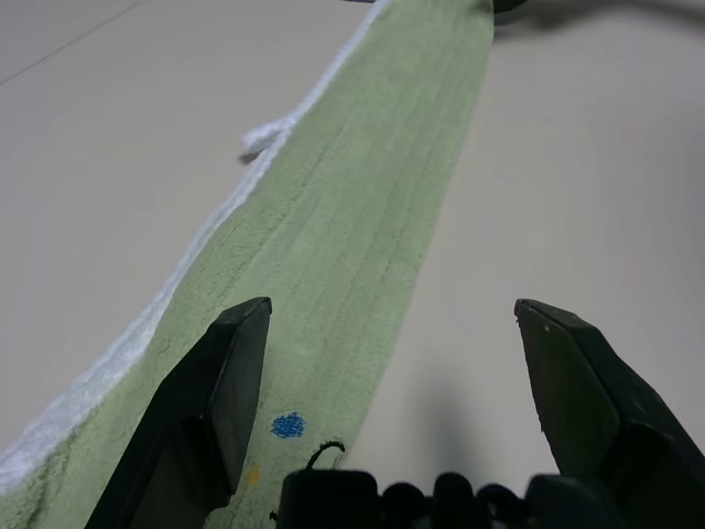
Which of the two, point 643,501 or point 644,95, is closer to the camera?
point 643,501

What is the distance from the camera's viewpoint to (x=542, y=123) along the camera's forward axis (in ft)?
0.968

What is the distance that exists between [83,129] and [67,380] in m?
0.199

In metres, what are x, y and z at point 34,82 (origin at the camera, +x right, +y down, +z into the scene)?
(-0.257, -0.152, 0.347)

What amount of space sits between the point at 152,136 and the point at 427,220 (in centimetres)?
20.0

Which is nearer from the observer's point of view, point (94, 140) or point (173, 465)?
point (173, 465)

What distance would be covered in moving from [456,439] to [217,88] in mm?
300

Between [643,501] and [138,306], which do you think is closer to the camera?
[643,501]

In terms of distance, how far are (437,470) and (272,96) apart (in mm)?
276

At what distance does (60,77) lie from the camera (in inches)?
13.77

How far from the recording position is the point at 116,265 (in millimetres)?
229

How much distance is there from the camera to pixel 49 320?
20.9 centimetres

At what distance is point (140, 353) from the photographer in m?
0.191

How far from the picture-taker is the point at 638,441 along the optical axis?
7.1cm

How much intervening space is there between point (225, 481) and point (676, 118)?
35.6 centimetres

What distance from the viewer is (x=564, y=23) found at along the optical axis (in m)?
0.385

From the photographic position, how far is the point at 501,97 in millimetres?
316

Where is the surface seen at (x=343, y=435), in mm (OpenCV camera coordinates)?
(-4, 65, 171)

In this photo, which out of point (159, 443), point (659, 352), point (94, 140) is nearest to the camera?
point (159, 443)

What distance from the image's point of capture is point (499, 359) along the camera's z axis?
19.2 cm

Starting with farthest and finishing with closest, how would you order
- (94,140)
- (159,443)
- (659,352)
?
(94,140), (659,352), (159,443)

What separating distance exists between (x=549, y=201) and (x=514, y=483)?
0.158 m

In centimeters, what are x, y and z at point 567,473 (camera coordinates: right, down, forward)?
(4.4, 4.2, 8.9)
